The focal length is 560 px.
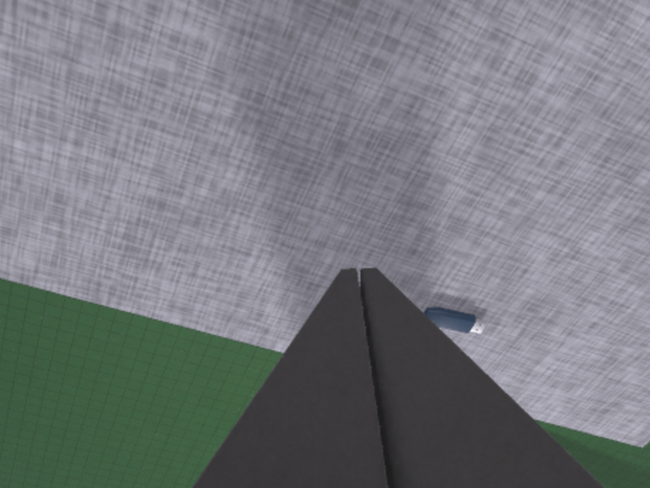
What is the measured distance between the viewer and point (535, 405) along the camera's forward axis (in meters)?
0.33

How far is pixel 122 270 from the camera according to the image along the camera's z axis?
26.1cm

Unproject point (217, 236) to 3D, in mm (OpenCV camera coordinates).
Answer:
(-48, -4, 251)

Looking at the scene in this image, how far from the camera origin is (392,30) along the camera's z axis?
199 mm

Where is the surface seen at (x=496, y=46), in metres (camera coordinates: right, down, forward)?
(0.063, -0.073, 0.203)

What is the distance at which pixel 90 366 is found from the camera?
61.79 inches

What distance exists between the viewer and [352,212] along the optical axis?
0.806 feet

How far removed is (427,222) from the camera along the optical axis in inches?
9.86

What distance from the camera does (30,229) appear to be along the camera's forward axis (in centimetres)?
24.5

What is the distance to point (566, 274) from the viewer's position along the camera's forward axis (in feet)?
0.89

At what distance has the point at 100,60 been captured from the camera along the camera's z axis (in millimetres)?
202

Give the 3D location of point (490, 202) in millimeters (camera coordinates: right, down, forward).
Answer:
(73, -19, 245)
